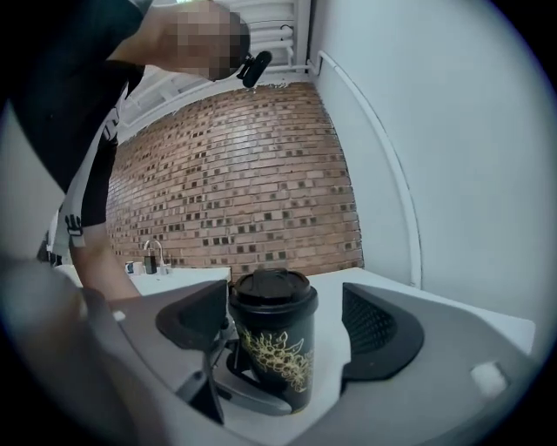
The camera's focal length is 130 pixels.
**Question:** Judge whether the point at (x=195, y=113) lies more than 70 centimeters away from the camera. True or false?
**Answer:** true

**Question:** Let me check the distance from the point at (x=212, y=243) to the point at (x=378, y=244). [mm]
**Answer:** about 947 millimeters

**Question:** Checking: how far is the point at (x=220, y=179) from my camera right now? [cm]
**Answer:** about 81.6 centimeters

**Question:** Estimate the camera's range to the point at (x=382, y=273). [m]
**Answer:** about 0.546 meters

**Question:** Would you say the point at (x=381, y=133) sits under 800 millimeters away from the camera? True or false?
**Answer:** true

